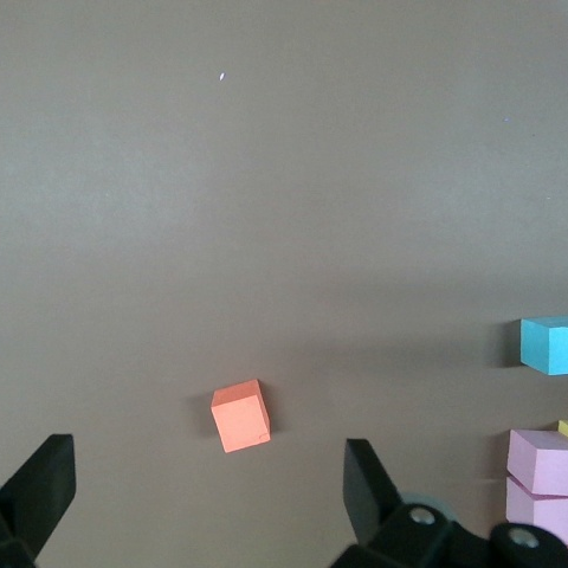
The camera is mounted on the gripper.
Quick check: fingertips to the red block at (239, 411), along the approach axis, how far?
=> About 38.8 cm along the axis.
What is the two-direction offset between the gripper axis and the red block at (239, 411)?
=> Move the gripper 1.0 cm to the right and 12.2 cm down.
